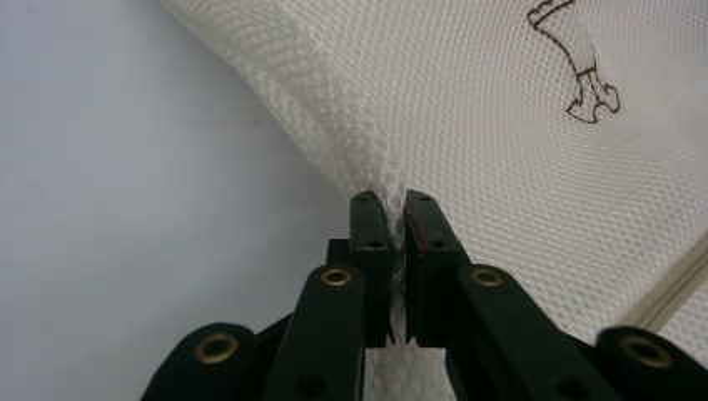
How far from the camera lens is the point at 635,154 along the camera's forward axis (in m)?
0.195

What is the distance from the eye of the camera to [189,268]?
138mm

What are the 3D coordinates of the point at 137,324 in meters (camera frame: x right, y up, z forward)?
(-0.076, -0.044, 0.127)

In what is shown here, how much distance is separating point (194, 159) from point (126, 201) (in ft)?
0.102

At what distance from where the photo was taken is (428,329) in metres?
0.081

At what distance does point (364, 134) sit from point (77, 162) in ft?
0.400

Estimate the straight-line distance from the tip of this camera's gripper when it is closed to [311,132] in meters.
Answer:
0.039

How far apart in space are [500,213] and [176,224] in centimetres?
14.1

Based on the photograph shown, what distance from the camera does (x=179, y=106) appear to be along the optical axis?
0.541 feet

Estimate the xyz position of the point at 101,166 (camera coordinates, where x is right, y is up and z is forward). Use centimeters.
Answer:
(-10.4, 1.4, 14.8)

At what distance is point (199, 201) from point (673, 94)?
0.280 m

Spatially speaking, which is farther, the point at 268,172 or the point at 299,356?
the point at 268,172

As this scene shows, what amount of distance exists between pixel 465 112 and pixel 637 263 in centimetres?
10.7

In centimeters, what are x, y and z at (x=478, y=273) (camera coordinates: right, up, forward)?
(2.5, -1.5, 7.4)

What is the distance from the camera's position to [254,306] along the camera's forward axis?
135 mm

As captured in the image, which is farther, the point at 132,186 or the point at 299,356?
the point at 132,186

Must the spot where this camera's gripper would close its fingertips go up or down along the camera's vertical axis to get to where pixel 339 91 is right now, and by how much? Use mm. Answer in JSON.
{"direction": "up", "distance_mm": 41}

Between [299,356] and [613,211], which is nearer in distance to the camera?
[299,356]

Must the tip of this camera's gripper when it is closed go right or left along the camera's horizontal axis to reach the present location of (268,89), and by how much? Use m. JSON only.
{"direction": "left", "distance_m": 0.039}

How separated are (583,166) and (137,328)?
0.706 ft

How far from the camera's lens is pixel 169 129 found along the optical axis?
160 millimetres

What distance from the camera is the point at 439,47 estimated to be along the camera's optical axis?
0.179m

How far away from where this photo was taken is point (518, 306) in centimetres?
6.5

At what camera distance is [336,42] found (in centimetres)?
16.1

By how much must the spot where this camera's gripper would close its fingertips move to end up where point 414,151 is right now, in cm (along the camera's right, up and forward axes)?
(1.8, 3.0, 5.1)
